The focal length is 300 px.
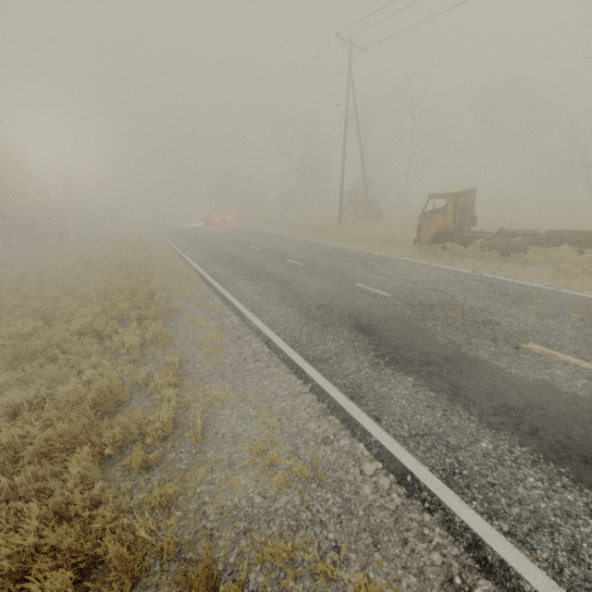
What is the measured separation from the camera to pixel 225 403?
5375 millimetres

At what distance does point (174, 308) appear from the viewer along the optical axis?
9.88 m

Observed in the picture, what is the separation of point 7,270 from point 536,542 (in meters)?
27.1

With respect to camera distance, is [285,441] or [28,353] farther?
[28,353]

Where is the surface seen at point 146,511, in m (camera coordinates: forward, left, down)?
(3.47, 1.75, 2.54)

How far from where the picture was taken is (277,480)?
380 centimetres

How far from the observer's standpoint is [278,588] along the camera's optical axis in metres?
2.83

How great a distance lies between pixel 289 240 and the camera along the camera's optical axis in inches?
740

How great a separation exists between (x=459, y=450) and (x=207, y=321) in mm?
7100

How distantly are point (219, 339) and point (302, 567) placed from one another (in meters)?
5.42

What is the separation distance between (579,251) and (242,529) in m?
13.0

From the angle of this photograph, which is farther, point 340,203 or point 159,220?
point 159,220

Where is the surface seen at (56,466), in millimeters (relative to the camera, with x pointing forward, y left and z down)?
(4285, 3462, 2471)

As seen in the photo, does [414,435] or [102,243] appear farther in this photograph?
[102,243]

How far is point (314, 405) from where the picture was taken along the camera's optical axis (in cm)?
503

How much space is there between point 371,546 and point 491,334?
15.5ft

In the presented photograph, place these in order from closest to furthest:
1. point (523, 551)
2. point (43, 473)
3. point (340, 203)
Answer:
1. point (523, 551)
2. point (43, 473)
3. point (340, 203)

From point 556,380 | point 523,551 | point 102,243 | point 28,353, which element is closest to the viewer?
point 523,551

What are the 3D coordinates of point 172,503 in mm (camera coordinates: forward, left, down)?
(3730, 1556, 2617)

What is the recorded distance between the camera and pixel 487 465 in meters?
3.53

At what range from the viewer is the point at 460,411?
432cm
